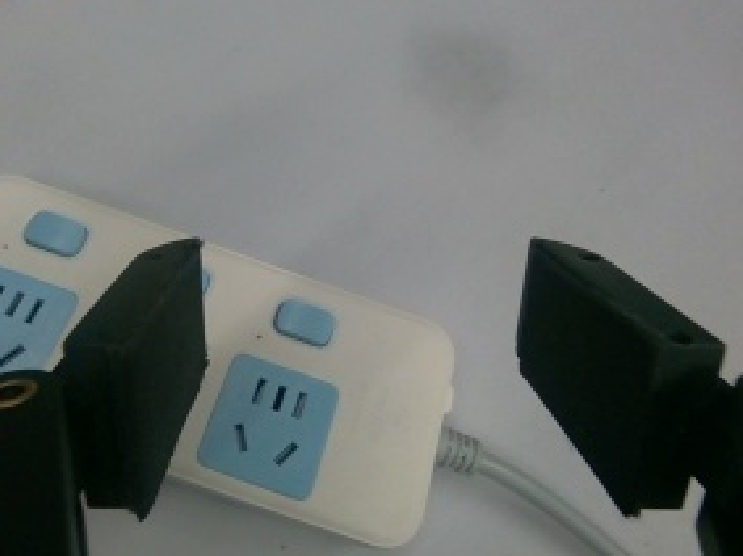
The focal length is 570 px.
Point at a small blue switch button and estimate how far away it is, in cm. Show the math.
Location: (56, 234)
Edges: (26, 223), (86, 243)
Apparent size = sqrt((86 - 26)^2 + (243 - 223)^2) = 63 px
True size ≈ 2.0 cm
Depth = focal length * true size / apparent size = 570 * 2.0 / 63 = 18.1 cm
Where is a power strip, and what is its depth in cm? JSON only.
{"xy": [311, 436], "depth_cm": 16.6}
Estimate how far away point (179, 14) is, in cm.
26.7
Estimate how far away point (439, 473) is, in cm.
19.4
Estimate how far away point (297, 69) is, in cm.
26.3
